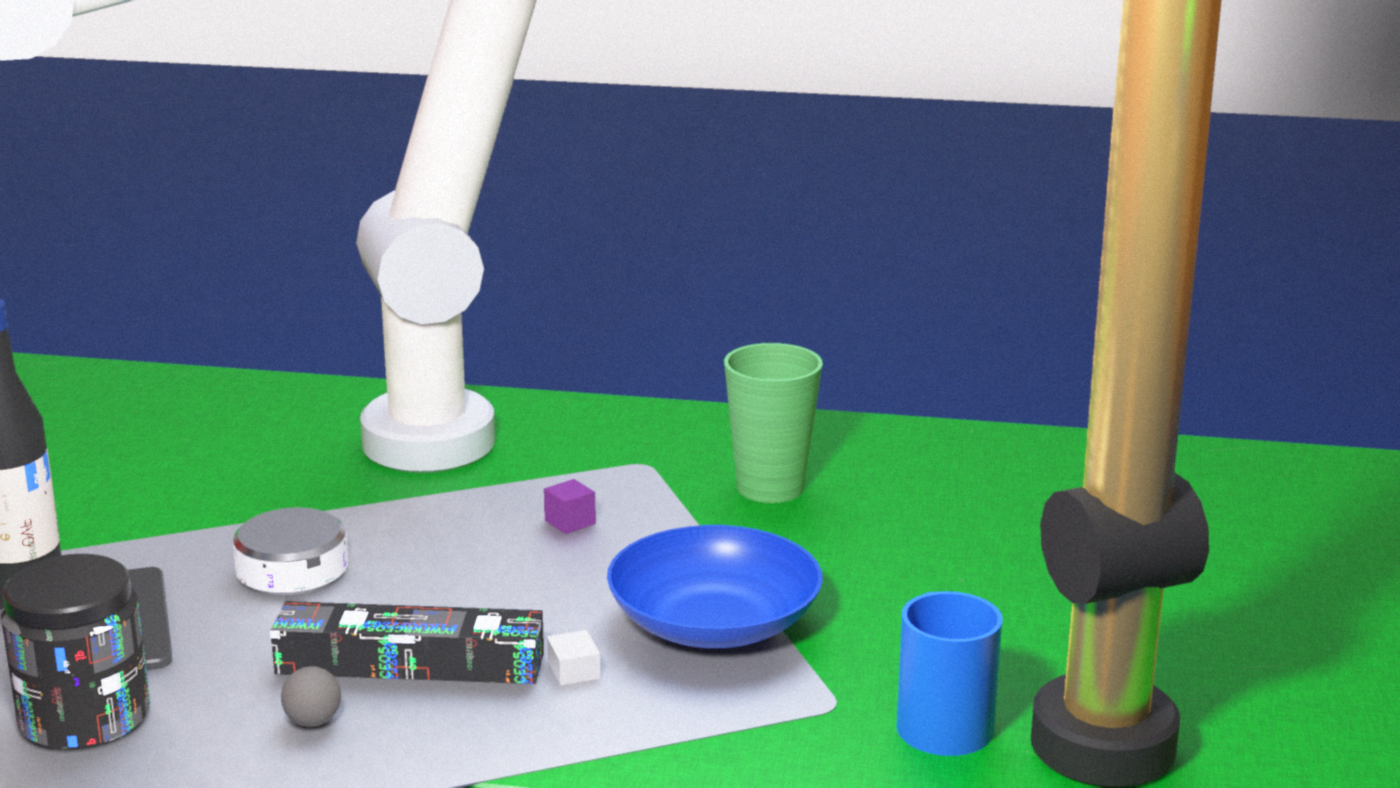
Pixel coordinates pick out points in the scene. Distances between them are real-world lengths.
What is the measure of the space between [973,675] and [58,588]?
597mm

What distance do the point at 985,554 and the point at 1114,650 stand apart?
0.317 metres

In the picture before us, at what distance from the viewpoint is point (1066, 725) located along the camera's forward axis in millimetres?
1313

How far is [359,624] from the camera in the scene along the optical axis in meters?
1.421

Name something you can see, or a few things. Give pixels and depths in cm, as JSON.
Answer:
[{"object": "ball", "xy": [311, 696], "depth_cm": 134.6}, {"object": "cup", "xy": [772, 417], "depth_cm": 164.2}]

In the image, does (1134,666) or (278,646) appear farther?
(278,646)

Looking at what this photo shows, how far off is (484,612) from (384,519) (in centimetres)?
24.0

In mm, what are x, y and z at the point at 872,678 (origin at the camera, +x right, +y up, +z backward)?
(121, -200, -1431)

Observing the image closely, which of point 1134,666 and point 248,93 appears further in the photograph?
point 248,93

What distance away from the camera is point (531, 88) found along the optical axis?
5.940 m

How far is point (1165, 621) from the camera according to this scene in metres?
1.506

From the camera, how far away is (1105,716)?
1.309 metres

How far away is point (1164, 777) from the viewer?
1321mm

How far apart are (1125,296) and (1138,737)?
0.296m

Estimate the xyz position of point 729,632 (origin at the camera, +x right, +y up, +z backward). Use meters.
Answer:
(0.021, -0.166, -1.417)

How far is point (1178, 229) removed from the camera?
1.180 meters

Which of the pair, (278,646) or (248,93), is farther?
(248,93)

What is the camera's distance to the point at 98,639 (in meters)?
1.312
